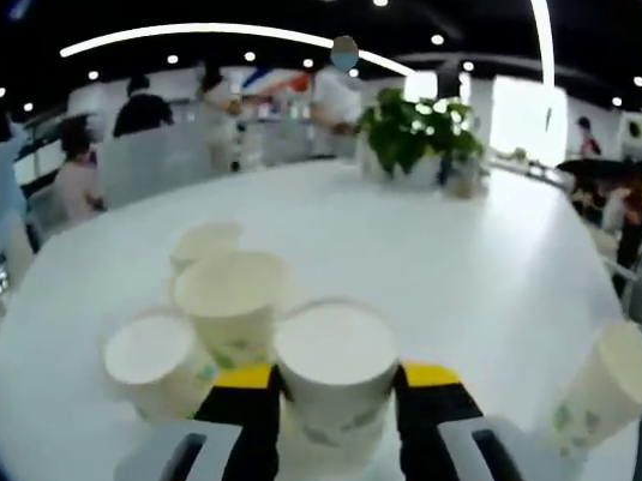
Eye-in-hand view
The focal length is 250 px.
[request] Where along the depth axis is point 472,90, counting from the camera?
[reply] 390.7 centimetres.
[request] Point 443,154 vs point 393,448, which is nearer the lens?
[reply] Point 393,448.
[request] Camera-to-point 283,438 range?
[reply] 12.4 centimetres.
